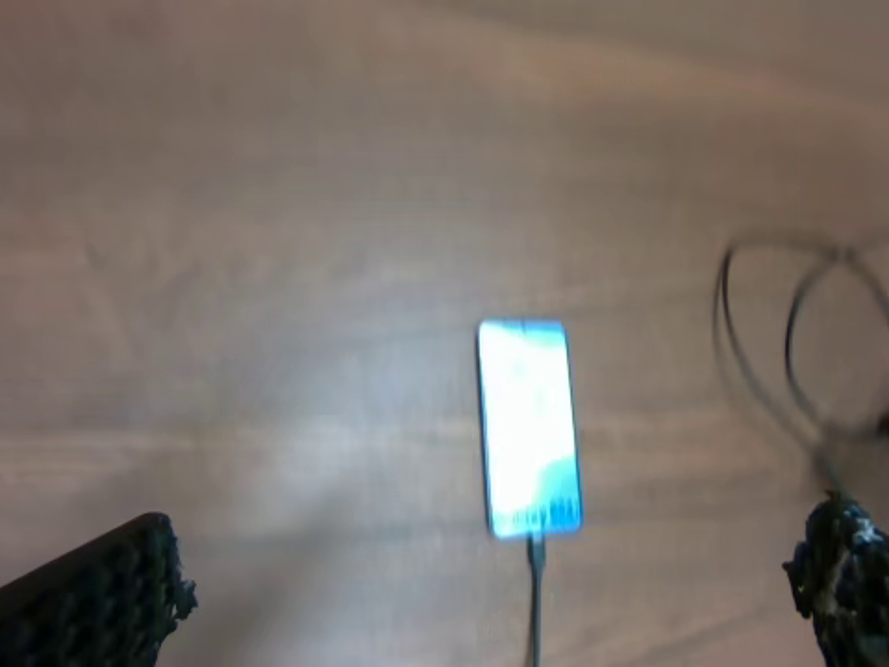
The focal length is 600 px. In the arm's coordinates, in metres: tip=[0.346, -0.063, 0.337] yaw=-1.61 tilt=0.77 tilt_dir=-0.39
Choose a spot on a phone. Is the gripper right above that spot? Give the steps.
Phone: pixel (528, 410)
Spot straight below the gripper: (310, 505)
Gap right in the picture ≈ 0.158 m
Gap up in the picture ≈ 0.072 m
Picture right, in the arm's axes = (cos(yaw), sin(yaw)) = (cos(-1.61), sin(-1.61)) = (-0.039, -0.999)
Picture up, in the arm's axes = (-sin(yaw), cos(yaw)) = (0.999, -0.039)
Move = gap right × picture right + gap up × picture up = 0.158 × (-0.039, -0.999) + 0.072 × (0.999, -0.039) = (0.066, -0.161) m
New position = tip + move = (0.346, -0.063) + (0.066, -0.161) = (0.412, -0.224) m
Distance to move = √(0.066² + (-0.161)²) = 0.174 m
Lined up (within 0.02 m)? 0.174 ≥ 0.02, so no
